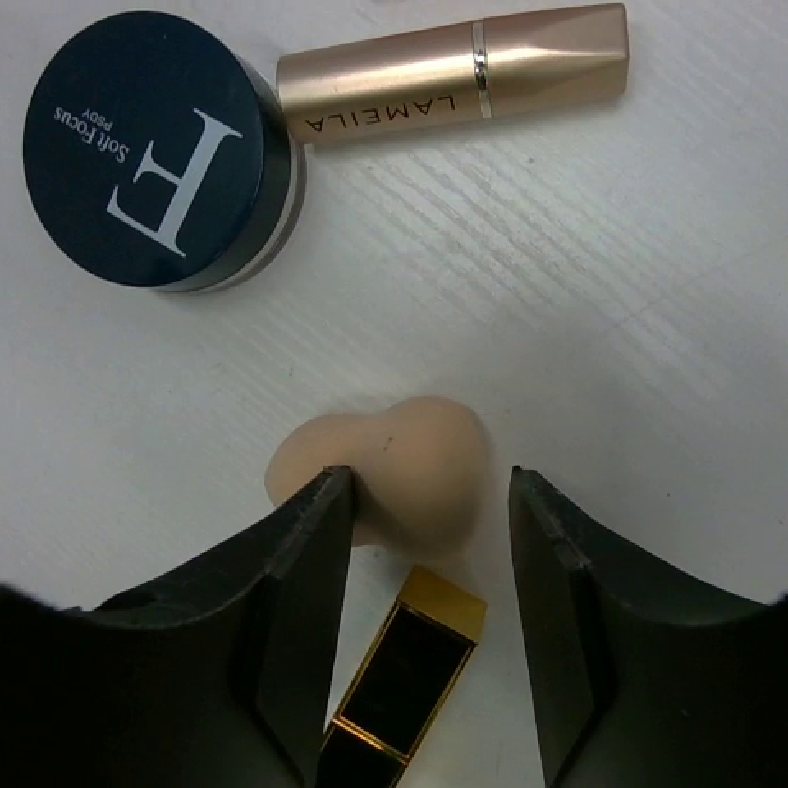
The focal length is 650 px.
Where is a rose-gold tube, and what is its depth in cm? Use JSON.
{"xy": [450, 73], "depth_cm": 14.3}
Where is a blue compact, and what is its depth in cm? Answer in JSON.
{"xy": [156, 148], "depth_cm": 14.9}
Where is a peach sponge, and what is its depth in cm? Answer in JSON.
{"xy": [386, 468], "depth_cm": 14.7}
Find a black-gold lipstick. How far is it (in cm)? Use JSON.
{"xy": [403, 682], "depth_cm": 15.6}
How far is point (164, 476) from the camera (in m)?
0.18
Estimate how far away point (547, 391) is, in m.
0.16
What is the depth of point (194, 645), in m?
0.06
